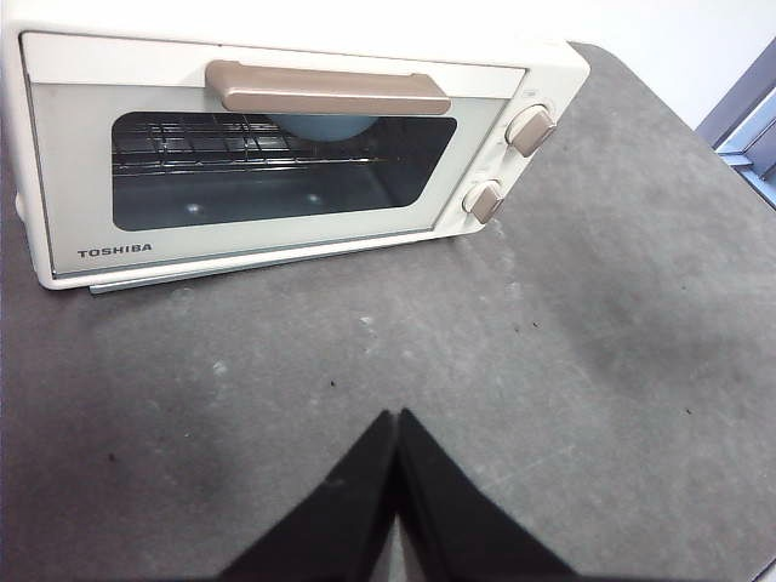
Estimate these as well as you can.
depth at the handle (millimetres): 265
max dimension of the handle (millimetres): 135
